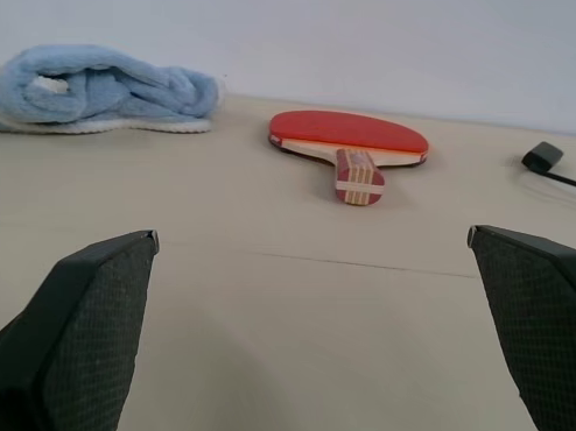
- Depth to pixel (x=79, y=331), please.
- 2.5in
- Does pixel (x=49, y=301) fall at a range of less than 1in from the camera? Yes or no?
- no
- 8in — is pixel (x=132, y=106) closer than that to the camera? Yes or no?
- no
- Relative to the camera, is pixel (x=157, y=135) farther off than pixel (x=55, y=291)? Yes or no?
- yes
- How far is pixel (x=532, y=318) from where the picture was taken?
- 3.0in
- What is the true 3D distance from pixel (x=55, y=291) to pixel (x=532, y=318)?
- 3.0in
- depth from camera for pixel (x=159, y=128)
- 16.6in
